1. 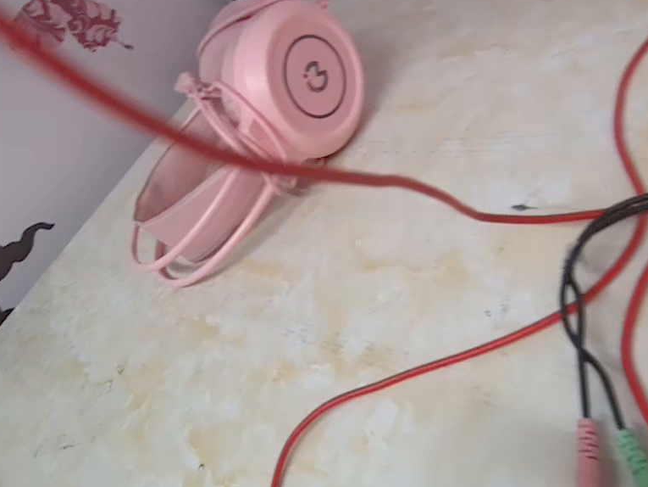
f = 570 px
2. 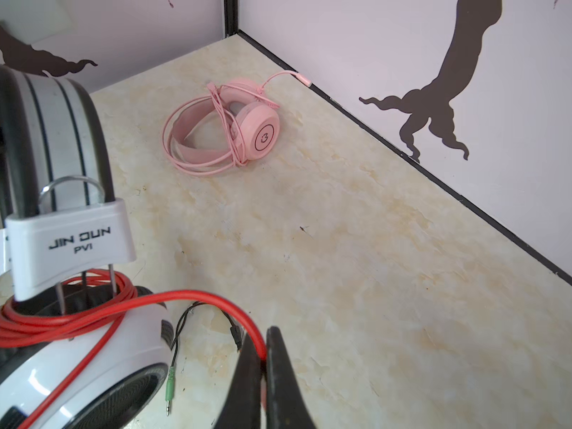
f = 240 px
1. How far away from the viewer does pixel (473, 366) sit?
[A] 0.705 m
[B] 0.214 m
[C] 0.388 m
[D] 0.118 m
C
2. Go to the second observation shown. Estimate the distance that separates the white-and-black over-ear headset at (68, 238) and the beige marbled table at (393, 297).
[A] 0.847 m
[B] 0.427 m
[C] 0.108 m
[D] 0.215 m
B
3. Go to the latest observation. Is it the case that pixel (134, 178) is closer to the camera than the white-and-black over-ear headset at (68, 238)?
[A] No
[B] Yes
A
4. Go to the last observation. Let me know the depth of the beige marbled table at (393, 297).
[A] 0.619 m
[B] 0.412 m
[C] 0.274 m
B
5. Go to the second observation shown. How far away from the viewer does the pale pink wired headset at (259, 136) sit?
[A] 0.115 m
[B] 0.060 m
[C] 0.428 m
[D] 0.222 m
C
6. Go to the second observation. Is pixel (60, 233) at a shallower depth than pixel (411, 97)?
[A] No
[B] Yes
B
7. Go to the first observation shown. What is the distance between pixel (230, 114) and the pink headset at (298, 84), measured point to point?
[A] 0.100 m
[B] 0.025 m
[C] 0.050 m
C
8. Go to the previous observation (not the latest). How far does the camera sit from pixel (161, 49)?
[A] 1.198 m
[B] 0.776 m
B
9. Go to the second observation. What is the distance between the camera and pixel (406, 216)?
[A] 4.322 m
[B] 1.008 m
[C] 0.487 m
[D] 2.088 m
C
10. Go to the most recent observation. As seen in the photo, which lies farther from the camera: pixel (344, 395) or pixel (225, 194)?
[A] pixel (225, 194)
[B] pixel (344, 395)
A
